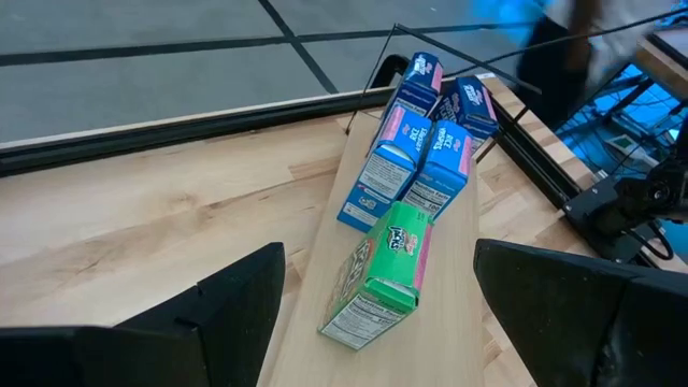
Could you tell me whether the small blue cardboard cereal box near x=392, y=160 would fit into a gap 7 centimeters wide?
Yep
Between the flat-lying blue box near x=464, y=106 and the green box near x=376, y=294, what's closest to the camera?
The green box
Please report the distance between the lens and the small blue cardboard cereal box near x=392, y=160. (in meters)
About 0.30 meters
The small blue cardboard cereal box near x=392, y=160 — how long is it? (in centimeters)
About 14 centimeters
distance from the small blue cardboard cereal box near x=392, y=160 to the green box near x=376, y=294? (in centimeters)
About 12 centimeters
